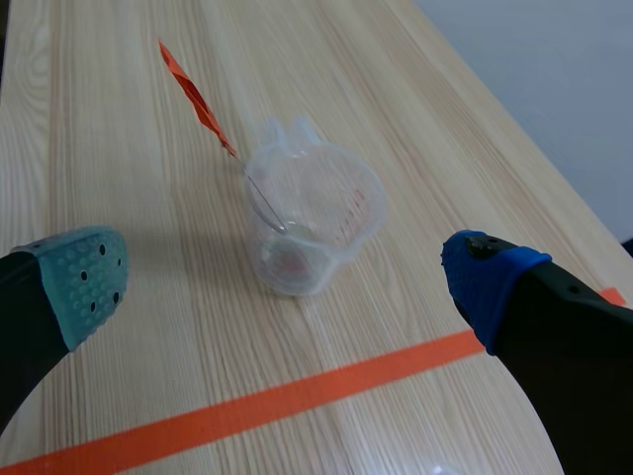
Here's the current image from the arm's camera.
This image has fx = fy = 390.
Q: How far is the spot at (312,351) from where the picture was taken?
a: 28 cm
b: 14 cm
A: a
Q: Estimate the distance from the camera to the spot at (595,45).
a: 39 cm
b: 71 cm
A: b
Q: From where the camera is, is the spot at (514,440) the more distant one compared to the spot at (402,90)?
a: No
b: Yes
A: a
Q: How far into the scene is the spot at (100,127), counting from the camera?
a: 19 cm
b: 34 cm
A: b
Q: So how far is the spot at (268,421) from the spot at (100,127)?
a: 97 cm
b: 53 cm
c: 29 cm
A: c
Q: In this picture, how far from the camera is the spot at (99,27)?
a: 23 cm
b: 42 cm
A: b
